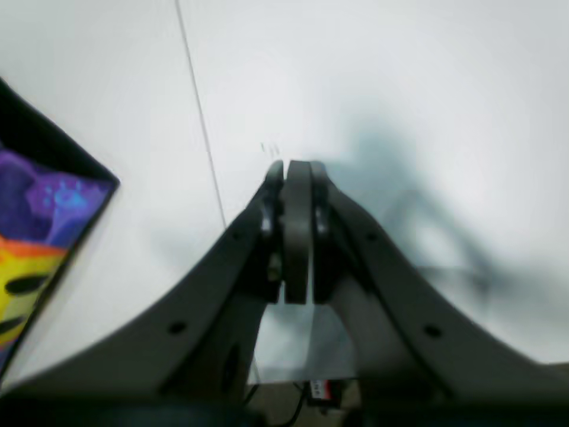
Operator: Find the depth of the surface at (530,164). Report lengths in cm.
Robot: 13.6 cm
Operator: How far is the surface at (146,278) from where the picture was taken, in cm?
Robot: 19.5 cm
Operator: What distance is the surface at (313,306) from the camera at, in cm?
Robot: 16.8 cm
Operator: Tell me the distance from the viewpoint to the surface at (423,68). Report lengths in cm.
Robot: 14.4 cm
Operator: Which is farther from the spot the photo was taken from, the surface at (252,84) or the surface at (490,93)?
Robot: the surface at (252,84)
